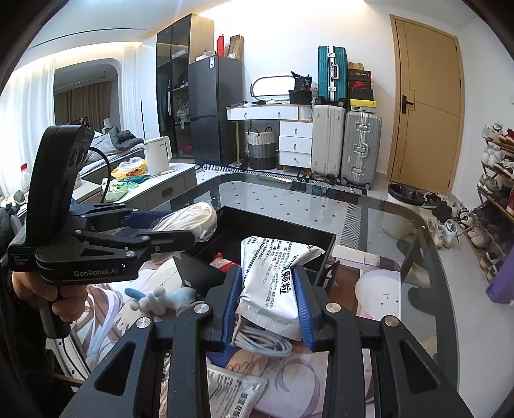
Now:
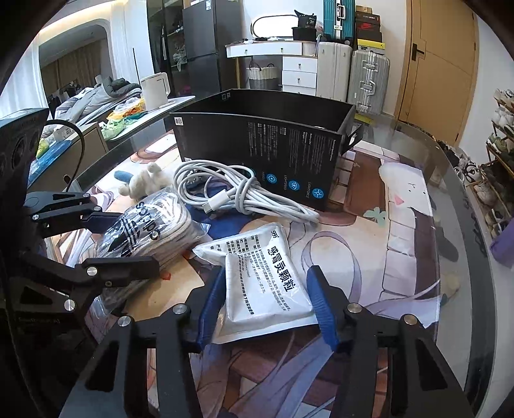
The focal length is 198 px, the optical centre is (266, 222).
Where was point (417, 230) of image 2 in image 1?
hidden
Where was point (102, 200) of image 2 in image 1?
[113, 300]
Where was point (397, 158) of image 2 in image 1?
[377, 263]
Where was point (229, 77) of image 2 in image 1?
[229, 140]
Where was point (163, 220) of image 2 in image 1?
hidden
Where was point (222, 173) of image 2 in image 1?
hidden
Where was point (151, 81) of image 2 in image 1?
[153, 146]
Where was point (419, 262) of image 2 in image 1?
[374, 374]
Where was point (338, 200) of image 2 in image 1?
hidden
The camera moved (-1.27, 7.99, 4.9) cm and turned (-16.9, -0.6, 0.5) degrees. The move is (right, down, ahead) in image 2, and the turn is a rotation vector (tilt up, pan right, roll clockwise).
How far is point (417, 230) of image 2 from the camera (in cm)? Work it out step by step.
Same point in image 1: hidden, so can't triangulate
Depth by eye ≈ 15.2 cm
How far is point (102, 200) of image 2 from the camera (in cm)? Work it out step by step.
Same point in image 1: (113, 300)
Lens distortion: too large to triangulate
Depth by eye ≈ 19.0 cm
